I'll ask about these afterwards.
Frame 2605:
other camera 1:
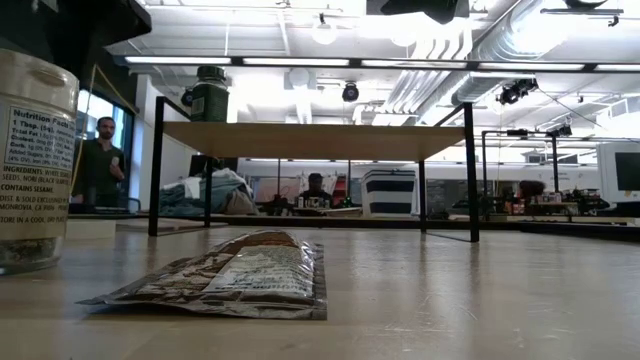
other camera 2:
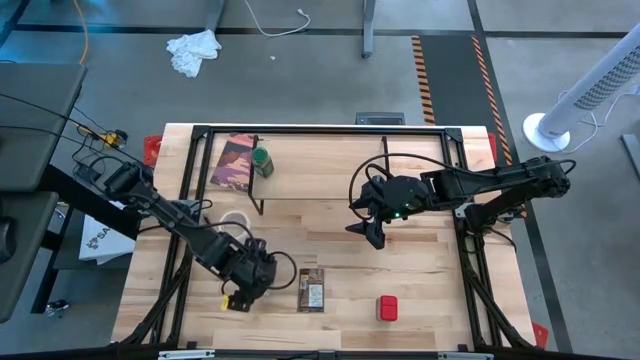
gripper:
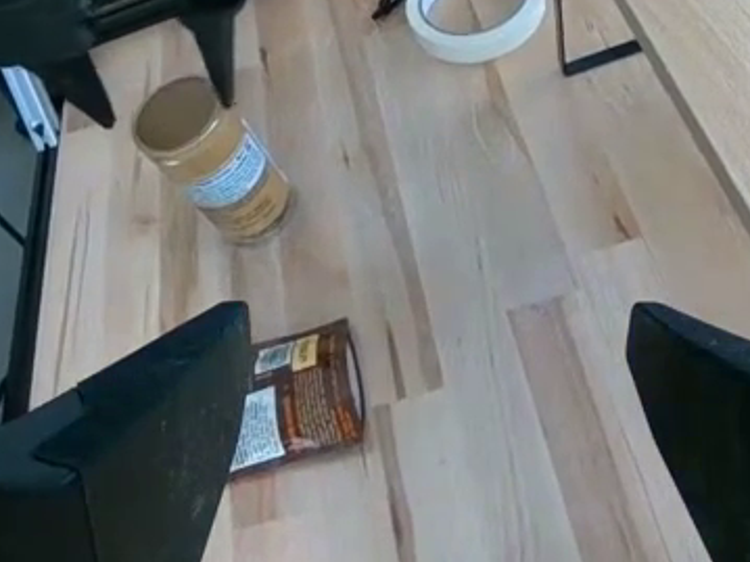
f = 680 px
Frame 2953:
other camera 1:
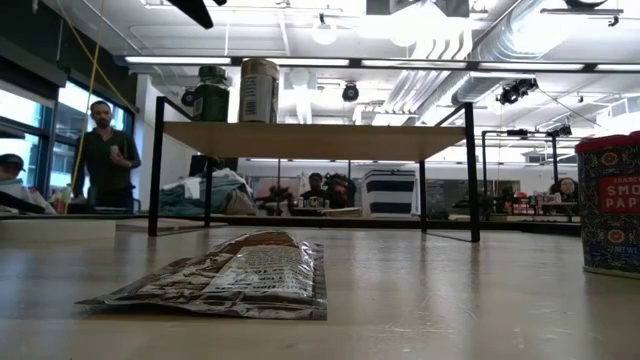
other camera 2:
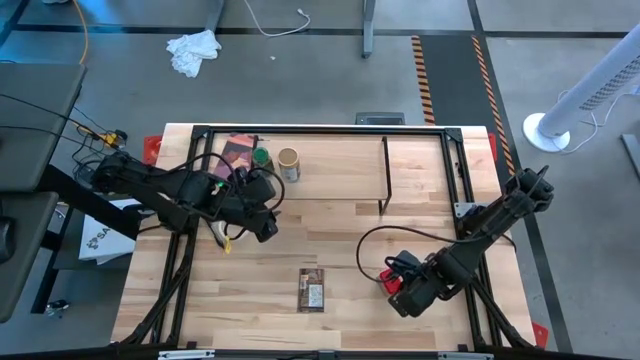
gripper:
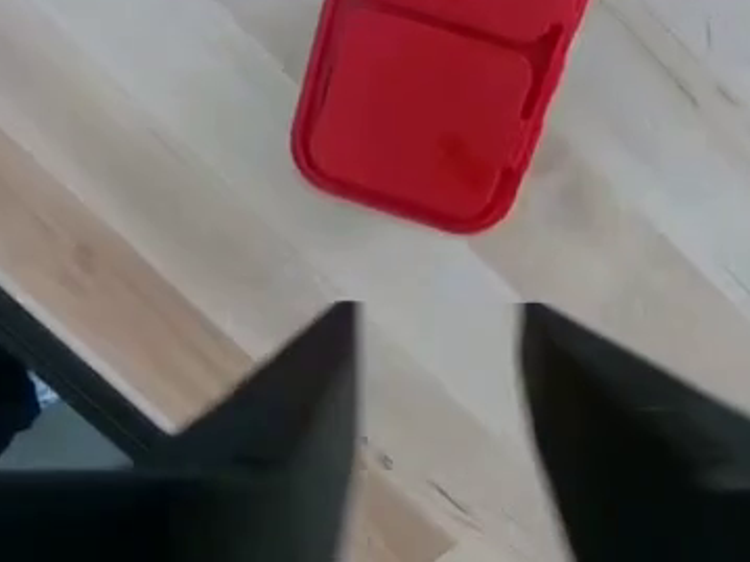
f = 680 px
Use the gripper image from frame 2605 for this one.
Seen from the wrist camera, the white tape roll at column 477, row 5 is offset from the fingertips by 2.4 inches right.
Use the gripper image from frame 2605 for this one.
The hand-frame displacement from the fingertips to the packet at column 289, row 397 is 2.5 inches left, 7.0 inches down and 9.0 inches forward.
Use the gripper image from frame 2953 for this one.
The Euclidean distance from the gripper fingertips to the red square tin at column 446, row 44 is 2.1 inches.
